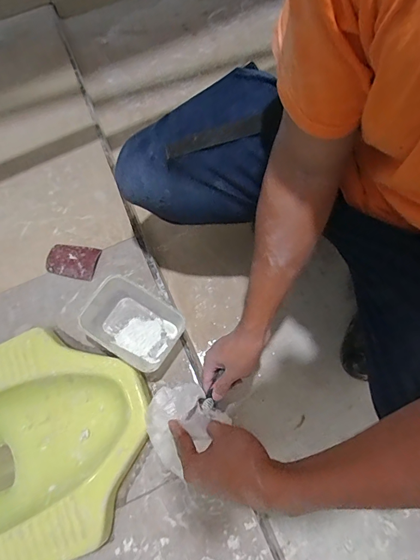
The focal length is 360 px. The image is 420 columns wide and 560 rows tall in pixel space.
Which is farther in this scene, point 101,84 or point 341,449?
point 101,84

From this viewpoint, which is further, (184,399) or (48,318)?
(48,318)

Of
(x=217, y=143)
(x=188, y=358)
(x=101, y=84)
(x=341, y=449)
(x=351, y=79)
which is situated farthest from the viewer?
(x=101, y=84)

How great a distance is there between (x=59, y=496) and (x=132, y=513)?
119 millimetres

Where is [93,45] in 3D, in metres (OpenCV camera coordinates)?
(-0.329, -0.660, 1.016)

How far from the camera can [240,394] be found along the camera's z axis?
28.05 inches

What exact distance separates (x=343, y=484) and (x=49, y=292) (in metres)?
0.610

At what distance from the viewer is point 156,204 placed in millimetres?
562

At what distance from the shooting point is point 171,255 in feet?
2.716

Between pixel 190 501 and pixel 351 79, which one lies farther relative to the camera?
pixel 190 501

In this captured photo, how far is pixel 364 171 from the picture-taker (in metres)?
0.420

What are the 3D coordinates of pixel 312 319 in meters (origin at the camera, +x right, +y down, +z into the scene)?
(0.216, 0.083, 0.758)

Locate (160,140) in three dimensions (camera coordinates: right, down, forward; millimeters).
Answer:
(-71, -199, 514)

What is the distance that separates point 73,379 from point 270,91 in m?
0.547

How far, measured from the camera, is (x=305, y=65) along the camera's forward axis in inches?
12.36

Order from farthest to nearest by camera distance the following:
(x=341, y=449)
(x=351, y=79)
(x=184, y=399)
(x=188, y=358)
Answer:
(x=188, y=358) → (x=184, y=399) → (x=341, y=449) → (x=351, y=79)

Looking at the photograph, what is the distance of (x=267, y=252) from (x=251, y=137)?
0.162 metres

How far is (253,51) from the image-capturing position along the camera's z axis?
3.315 feet

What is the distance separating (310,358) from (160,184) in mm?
455

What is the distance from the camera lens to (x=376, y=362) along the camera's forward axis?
419 mm

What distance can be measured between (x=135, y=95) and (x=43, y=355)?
70.6cm

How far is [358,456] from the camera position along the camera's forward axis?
12.86 inches

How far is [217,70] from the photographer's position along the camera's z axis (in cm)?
99.2
